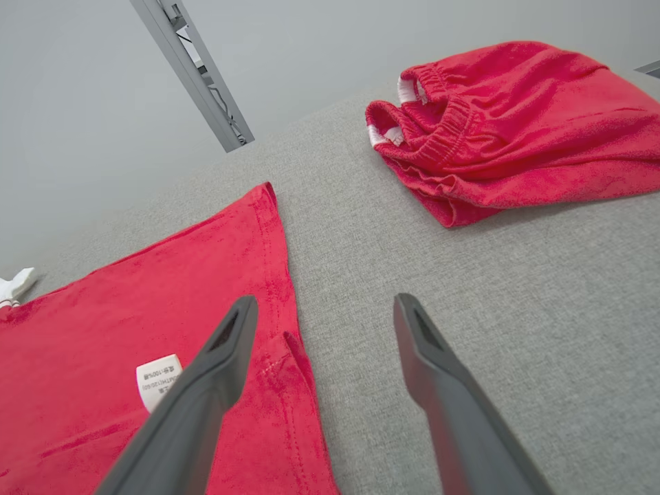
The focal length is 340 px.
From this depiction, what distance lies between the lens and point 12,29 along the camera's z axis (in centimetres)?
47.3

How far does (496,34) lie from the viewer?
24.03 inches

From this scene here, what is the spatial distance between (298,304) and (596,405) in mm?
141

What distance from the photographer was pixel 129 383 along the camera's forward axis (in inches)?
8.00

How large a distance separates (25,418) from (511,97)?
0.382m

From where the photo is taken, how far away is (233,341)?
85 mm

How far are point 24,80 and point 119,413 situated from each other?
624mm

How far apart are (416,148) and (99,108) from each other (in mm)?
611

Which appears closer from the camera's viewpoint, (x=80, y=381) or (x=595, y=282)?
(x=595, y=282)

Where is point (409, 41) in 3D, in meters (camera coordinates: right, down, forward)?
(0.141, -0.367, 0.599)

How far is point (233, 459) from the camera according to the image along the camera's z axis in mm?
154

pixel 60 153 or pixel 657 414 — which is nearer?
pixel 657 414

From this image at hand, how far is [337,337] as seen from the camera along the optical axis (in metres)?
0.179

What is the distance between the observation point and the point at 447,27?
0.593 metres

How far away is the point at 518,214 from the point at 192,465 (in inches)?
7.61

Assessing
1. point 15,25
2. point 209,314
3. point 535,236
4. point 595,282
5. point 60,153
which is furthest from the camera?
point 60,153

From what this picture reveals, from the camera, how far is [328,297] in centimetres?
19.7

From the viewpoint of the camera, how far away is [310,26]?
558 mm

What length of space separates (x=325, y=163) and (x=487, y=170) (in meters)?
0.140

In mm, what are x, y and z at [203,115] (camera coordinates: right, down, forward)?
(-232, -244, 615)

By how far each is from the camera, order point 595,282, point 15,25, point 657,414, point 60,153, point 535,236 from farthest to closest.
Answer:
point 60,153 > point 15,25 > point 535,236 > point 595,282 > point 657,414

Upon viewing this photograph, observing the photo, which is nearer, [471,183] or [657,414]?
[657,414]

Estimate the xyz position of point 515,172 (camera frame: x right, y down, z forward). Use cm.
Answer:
(10.6, -4.2, 19.4)
